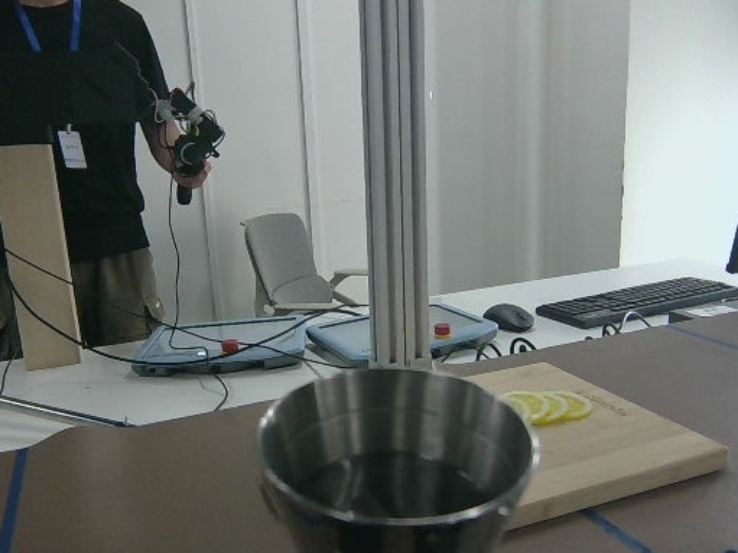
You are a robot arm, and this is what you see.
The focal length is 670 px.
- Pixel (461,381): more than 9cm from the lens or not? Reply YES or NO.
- YES
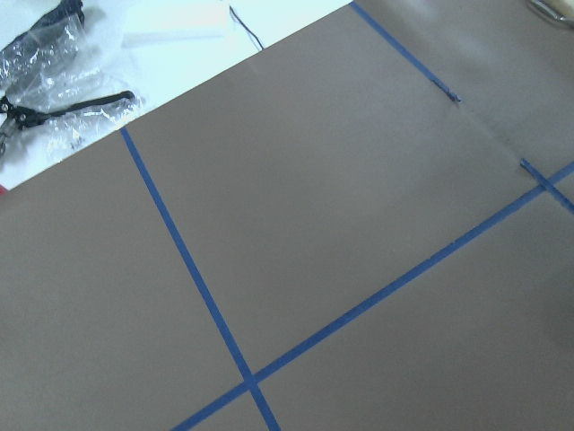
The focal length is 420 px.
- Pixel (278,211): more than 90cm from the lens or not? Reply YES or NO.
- NO
